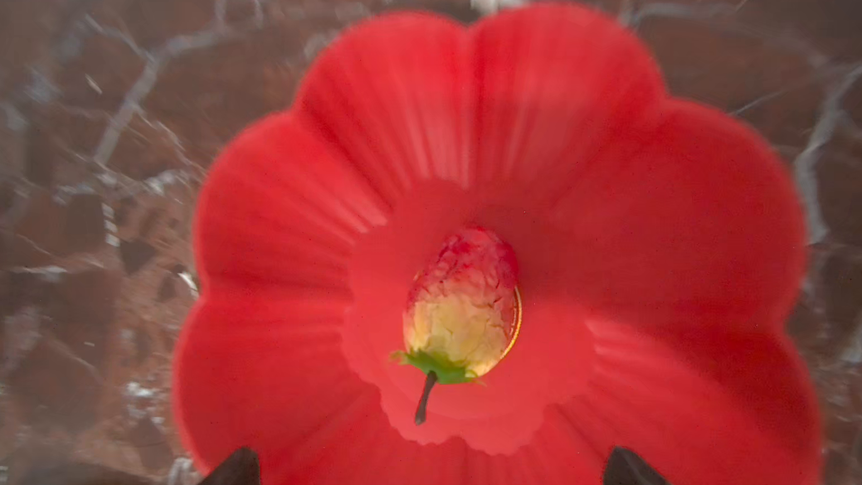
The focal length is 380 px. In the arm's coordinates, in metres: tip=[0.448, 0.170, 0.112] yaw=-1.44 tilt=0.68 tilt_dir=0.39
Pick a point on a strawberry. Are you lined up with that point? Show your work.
Strawberry: at (462, 309)
Spot straight below the gripper: (463, 394)
Error right in the picture ~ 0.005 m
Error up in the picture ~ 0.038 m
Picture right, in the arm's axes = (cos(yaw), sin(yaw)) = (cos(-1.44), sin(-1.44)) = (0.130, -0.991)
Picture up, in the arm's axes = (-sin(yaw), cos(yaw)) = (0.991, 0.130)
Move = error right * picture right + error up * picture up = 0.005 * (0.130, -0.991) + 0.038 * (0.991, 0.130) = (0.038, 0.000) m
Goal = tip + move = (0.448, 0.170) + (0.038, 0.000) = (0.486, 0.170) m
Length of the move = sqrt(0.038**2 + 0.000**2) = 0.038 m
Lined up (within 0.02 m)? 0.038 >= 0.02, so no
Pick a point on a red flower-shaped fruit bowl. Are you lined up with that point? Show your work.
Red flower-shaped fruit bowl: at (514, 125)
Spot straight below the gripper: (463, 394)
Error right in the picture ~ 0.029 m
Error up in the picture ~ 0.123 m
Picture right, in the arm's axes = (cos(yaw), sin(yaw)) = (cos(-1.44), sin(-1.44)) = (0.130, -0.991)
Picture up, in the arm's axes = (-sin(yaw), cos(yaw)) = (0.991, 0.130)
Move = error right * picture right + error up * picture up = 0.029 * (0.130, -0.991) + 0.123 * (0.991, 0.130) = (0.126, -0.013) m
Goal = tip + move = (0.448, 0.170) + (0.126, -0.013) = (0.574, 0.157) m
Length of the move = sqrt(0.126**2 + (-0.013)**2) = 0.127 m
Lined up (within 0.02 m)? 0.127 >= 0.02, so no
